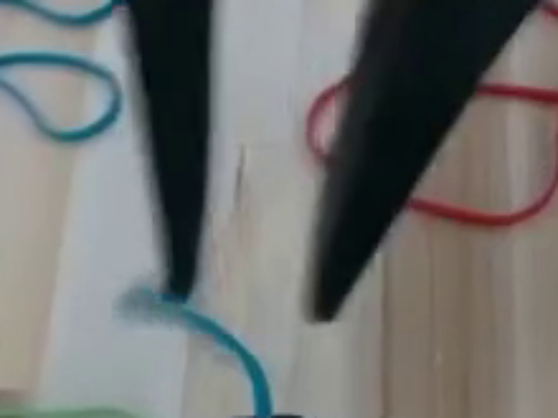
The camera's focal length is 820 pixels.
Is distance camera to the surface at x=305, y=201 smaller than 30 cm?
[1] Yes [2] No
1
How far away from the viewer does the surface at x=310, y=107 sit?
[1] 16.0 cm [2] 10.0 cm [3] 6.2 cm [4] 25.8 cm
4
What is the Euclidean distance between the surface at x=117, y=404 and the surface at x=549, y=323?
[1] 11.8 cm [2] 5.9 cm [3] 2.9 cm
1
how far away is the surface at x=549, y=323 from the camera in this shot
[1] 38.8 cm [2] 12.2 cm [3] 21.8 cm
3
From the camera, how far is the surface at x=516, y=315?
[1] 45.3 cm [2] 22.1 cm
2
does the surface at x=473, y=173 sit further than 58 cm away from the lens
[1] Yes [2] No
2
